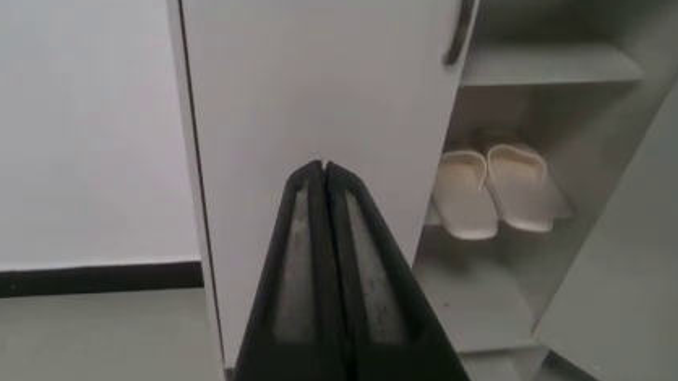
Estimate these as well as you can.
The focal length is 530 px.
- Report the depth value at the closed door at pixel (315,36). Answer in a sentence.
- I'd estimate 458 millimetres.
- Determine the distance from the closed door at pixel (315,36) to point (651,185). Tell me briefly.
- Just about 449 millimetres.
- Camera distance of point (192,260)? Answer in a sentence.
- It's 1011 millimetres away.
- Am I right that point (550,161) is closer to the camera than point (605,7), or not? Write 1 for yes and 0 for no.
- 0
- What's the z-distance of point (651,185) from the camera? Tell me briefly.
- Approximately 657 millimetres.
